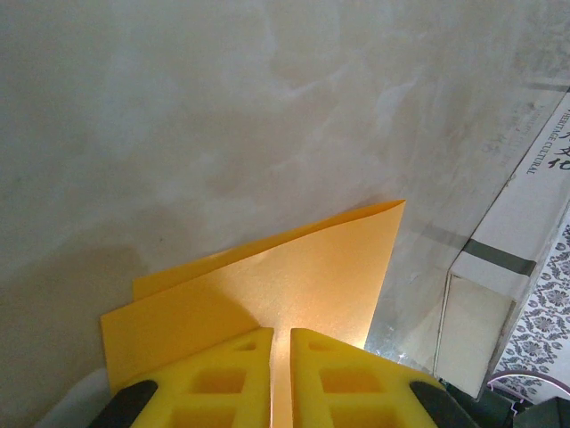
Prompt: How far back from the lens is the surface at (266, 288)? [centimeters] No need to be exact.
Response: 8 cm

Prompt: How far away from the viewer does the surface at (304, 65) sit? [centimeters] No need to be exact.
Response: 7 cm

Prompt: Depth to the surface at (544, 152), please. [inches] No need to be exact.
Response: 11 in

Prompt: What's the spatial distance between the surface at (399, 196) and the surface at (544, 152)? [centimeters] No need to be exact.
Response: 23 cm

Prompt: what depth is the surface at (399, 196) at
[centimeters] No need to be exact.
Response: 13 cm

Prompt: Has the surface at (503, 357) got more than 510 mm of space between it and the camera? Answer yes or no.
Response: Yes

